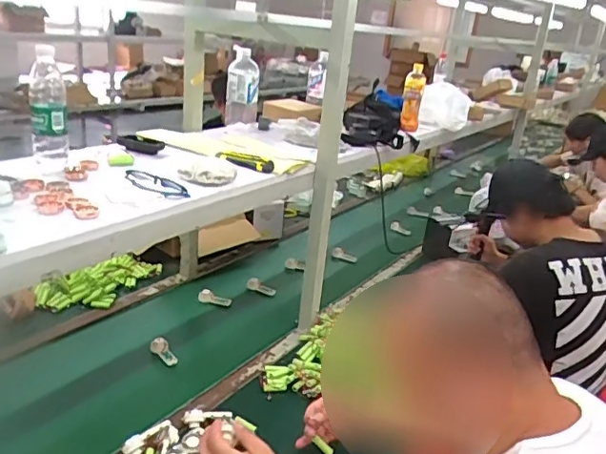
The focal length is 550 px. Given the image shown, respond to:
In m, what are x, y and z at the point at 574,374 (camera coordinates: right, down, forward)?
(0.749, 0.407, 1.516)

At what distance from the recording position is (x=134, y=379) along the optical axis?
1.314 meters

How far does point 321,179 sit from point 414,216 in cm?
134.7

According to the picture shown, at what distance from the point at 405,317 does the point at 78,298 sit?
42.56 inches

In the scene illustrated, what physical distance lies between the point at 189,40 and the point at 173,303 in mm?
705

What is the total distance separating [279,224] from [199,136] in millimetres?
561

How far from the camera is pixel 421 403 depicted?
74.9cm

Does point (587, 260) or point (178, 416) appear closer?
point (178, 416)

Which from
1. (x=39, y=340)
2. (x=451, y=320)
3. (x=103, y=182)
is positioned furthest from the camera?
(x=39, y=340)

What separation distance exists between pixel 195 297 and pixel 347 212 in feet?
3.891

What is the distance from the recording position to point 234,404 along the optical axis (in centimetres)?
114.1

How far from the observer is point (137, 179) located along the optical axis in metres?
1.029

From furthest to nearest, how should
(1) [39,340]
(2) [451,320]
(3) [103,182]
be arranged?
(1) [39,340] > (3) [103,182] > (2) [451,320]

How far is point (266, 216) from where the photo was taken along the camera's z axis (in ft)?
6.361

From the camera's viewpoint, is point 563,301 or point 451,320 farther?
point 563,301

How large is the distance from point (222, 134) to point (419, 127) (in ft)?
2.803

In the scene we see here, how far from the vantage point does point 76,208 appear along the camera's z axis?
2.888 ft

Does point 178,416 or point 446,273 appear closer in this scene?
point 446,273

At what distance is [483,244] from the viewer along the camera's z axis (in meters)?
1.818

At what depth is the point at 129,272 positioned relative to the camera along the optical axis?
1.643 meters

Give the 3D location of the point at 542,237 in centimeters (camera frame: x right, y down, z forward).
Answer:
(71.8, 3.3, 164.5)

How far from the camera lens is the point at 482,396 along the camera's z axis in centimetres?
72.6

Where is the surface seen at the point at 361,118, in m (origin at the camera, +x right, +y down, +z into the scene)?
(0.185, -0.341, 1.730)
